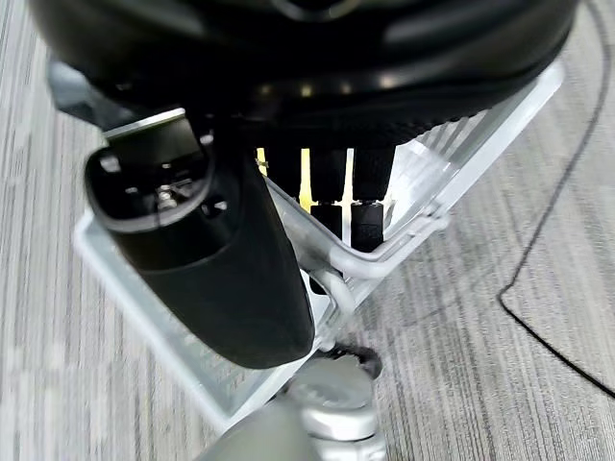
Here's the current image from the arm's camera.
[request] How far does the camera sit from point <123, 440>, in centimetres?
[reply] 61.4 centimeters
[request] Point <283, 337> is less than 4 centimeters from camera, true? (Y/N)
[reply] N
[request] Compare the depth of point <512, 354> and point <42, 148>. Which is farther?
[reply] point <42, 148>
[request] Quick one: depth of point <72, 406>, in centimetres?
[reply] 64.2 centimeters
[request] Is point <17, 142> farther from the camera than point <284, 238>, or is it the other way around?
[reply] point <17, 142>
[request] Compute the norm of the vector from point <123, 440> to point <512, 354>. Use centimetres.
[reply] 83.0 centimeters
